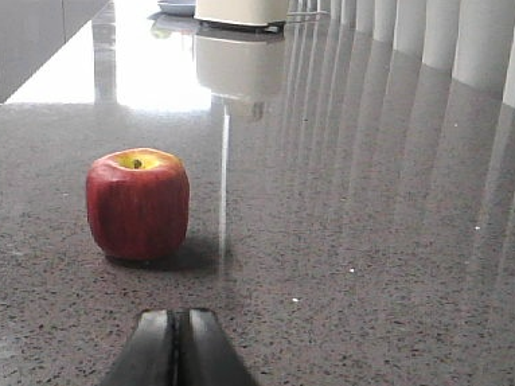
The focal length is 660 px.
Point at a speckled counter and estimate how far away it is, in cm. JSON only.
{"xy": [394, 292], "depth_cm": 39.6}
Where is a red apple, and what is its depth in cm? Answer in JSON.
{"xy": [136, 206], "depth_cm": 41.1}
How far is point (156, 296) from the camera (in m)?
0.384
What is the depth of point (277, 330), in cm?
35.4
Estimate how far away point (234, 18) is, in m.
1.610
